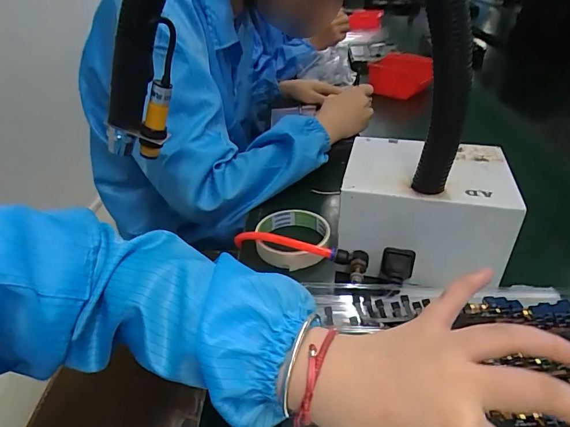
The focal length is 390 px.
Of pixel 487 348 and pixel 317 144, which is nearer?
pixel 487 348

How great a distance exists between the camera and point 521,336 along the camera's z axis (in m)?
0.197

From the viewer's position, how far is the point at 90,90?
0.589 m

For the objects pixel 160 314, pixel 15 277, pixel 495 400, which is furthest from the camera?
pixel 160 314

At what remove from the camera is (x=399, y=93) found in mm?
836

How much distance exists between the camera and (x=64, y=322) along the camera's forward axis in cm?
25.0

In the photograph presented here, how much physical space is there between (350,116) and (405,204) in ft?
0.915

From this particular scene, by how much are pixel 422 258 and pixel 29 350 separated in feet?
1.057

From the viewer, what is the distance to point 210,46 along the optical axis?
1.823 feet

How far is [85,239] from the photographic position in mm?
279

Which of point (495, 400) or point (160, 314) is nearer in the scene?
point (495, 400)

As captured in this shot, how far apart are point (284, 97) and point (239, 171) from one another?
337 millimetres

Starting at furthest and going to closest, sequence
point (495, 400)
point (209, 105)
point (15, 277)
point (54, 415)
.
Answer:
point (54, 415) > point (209, 105) > point (15, 277) > point (495, 400)

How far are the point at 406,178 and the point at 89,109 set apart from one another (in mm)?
501

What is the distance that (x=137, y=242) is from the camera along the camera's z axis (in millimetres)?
291

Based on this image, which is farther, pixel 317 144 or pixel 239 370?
pixel 317 144

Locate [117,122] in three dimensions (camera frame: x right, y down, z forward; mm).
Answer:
(-146, -80, 340)

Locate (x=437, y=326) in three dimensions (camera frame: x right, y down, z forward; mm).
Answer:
(83, 62, 212)

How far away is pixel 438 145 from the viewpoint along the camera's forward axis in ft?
1.029

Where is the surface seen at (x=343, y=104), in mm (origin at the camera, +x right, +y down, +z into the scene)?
(88, -164, 584)

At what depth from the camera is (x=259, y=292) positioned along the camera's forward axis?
0.246 metres

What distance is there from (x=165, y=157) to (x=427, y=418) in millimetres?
417

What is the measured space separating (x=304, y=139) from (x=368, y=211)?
0.191 m
